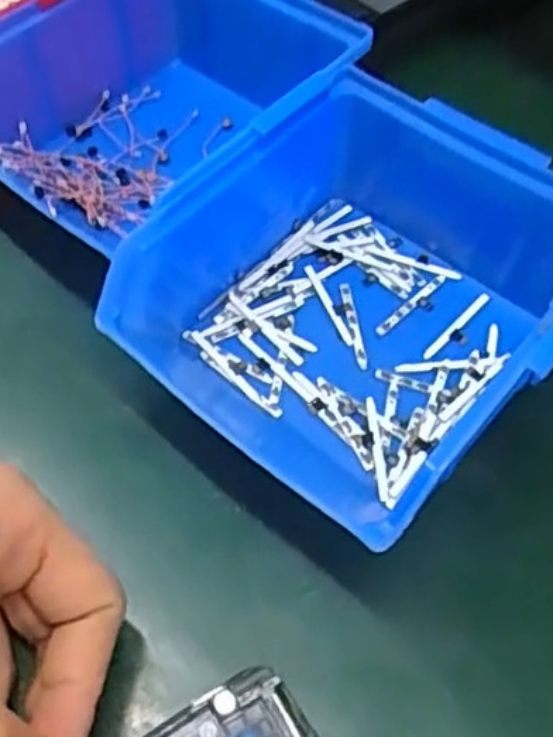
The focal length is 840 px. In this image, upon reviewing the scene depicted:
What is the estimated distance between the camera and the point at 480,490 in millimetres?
288

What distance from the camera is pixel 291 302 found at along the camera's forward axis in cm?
32.7

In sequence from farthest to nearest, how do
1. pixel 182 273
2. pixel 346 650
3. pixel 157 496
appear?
pixel 182 273 → pixel 157 496 → pixel 346 650

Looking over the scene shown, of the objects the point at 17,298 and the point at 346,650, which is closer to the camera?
the point at 346,650

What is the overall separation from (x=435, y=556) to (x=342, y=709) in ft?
0.182

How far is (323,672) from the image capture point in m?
0.256

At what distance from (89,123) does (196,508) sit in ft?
0.641

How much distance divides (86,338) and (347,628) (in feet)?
0.457

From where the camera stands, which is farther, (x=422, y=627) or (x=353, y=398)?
(x=353, y=398)

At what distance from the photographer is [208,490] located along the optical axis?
285mm

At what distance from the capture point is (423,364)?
311 millimetres

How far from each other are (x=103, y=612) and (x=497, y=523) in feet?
0.434

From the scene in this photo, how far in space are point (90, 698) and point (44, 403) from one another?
0.376ft

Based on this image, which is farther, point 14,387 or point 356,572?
point 14,387

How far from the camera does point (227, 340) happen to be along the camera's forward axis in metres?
0.316

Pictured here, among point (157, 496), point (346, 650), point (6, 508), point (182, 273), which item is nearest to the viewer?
point (6, 508)

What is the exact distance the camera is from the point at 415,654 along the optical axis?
256mm

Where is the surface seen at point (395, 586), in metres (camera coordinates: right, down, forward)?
(0.037, 0.068, 0.267)

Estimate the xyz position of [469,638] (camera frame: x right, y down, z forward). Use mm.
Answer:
(57, 81, 260)

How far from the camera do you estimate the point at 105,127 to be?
37.5cm

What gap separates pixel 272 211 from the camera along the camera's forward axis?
33.6 cm

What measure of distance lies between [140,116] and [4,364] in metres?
0.143

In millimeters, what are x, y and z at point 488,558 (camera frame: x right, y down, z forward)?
(68, 60, 276)
